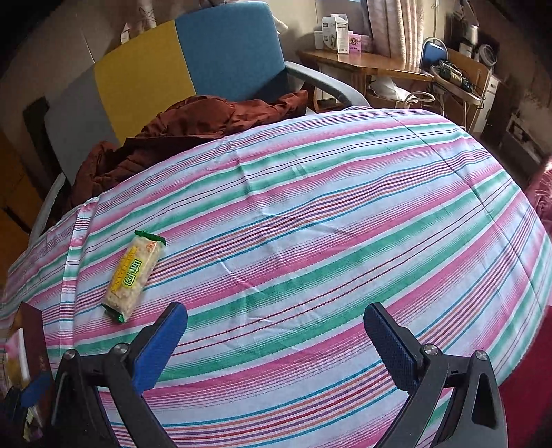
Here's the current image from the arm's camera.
Going straight from the surface at column 250, row 374 to the snack packet at column 132, row 277 covers 6 inches.
The z-distance from the camera to the snack packet at column 132, row 277 is 8 inches.
The distance between the lens and the surface at column 110, row 303 is 7 inches.
